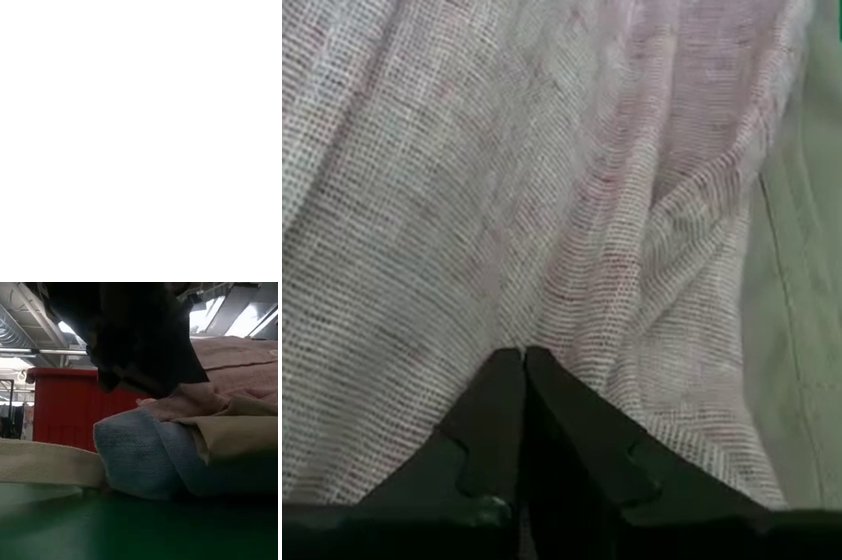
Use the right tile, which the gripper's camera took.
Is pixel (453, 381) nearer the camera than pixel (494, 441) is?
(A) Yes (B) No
B
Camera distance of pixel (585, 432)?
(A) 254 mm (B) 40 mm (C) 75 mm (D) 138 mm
C
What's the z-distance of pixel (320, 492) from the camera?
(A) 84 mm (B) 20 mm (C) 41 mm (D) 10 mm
A
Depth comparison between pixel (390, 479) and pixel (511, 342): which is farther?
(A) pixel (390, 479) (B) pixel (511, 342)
B
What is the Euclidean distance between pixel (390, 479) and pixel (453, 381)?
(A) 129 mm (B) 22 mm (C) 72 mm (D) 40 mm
D
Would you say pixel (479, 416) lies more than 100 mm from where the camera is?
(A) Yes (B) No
B
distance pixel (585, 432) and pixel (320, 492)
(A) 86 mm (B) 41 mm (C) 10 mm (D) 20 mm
B
